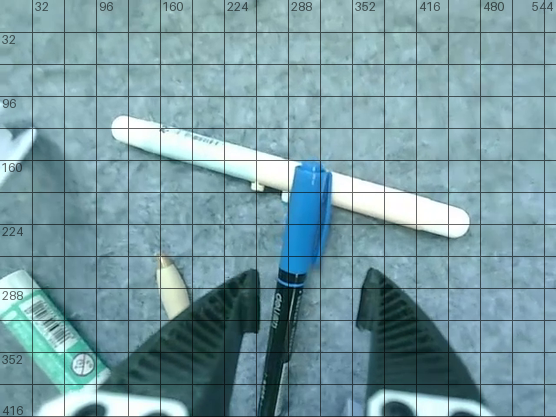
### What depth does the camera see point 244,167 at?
15.1 centimeters

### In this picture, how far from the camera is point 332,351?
16.5 centimeters

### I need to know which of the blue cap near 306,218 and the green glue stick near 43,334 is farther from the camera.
The green glue stick

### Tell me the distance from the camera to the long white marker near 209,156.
15.3 centimeters

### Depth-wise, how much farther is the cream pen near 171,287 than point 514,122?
2.5 centimeters

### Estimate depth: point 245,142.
15.9 centimeters

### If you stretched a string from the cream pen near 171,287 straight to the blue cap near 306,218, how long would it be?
6.8 centimeters

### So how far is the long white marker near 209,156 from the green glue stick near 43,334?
10.8 centimeters

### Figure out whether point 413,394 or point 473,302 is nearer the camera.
Point 413,394

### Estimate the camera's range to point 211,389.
8.4 centimeters

